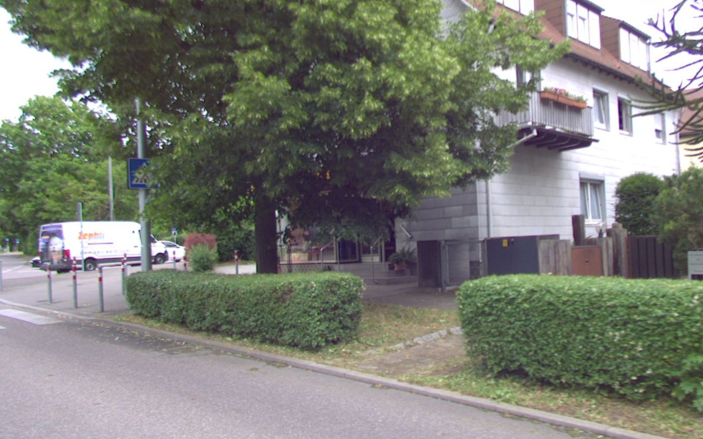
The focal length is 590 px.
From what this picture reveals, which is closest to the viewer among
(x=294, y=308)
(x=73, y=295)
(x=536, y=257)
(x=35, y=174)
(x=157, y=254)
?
(x=294, y=308)

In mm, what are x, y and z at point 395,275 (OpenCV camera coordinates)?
(1198, 1465, 15810)

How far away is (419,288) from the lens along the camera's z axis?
14.1 metres

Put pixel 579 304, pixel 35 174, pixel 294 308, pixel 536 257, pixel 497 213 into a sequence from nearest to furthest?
pixel 579 304
pixel 294 308
pixel 536 257
pixel 497 213
pixel 35 174

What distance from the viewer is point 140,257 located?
33.2 metres

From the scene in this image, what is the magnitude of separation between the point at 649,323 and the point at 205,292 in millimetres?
6424

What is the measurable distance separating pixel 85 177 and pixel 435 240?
47.5m

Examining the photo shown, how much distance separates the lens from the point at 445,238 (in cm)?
1512

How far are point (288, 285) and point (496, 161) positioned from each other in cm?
574

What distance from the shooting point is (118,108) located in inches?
534

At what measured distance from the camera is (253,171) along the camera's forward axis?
9.47 m

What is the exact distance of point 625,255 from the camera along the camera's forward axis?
12.2 m

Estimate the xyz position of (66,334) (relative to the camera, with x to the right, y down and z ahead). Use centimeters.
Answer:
(-479, 191, 1045)

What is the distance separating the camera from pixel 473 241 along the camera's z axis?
47.3 feet

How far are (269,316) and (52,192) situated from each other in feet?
165

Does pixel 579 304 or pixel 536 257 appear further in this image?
pixel 536 257

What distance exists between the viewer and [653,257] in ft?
40.4

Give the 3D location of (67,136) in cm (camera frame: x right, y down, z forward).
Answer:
(-2623, -754, 5801)

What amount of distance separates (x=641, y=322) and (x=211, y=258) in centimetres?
2139

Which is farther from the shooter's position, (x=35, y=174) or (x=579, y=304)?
(x=35, y=174)

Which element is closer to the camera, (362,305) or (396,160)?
(362,305)

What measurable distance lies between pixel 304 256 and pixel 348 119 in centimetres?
1167

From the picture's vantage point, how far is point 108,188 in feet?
176
